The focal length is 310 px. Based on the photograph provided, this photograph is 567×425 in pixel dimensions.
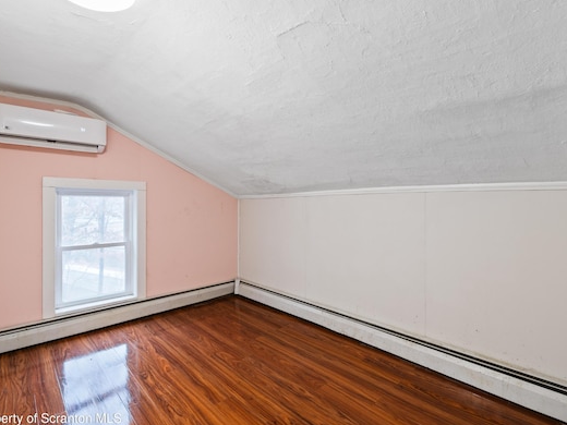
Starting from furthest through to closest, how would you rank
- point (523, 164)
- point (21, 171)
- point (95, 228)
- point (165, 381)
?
point (95, 228) > point (21, 171) > point (165, 381) > point (523, 164)

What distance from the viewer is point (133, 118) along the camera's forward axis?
2614 mm

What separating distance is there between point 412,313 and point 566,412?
0.89m

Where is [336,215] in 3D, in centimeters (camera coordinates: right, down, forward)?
(48, 2, 282)

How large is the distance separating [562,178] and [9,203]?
3.68 m

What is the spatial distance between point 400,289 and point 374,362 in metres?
0.56

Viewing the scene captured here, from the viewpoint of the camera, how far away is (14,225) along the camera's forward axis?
241 centimetres

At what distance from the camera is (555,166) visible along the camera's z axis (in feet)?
5.18

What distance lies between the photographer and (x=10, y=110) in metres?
2.27

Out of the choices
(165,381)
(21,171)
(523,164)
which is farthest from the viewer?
(21,171)

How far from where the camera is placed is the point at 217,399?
1.83 m

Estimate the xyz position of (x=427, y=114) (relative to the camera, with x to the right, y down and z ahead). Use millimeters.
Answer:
(718, -486, 1539)

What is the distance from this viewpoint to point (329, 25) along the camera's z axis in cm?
123

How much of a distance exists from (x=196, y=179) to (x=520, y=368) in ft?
10.4

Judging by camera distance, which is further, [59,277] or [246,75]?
[59,277]

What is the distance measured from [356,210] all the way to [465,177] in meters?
0.91

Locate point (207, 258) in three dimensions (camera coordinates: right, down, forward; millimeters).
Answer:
(-892, 542, 3632)

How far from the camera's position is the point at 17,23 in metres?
1.51

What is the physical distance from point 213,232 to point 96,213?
1.23 meters

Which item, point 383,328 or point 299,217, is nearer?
point 383,328

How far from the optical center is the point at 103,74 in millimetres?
2077

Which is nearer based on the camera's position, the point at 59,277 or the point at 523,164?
the point at 523,164

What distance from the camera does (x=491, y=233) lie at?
1.93m
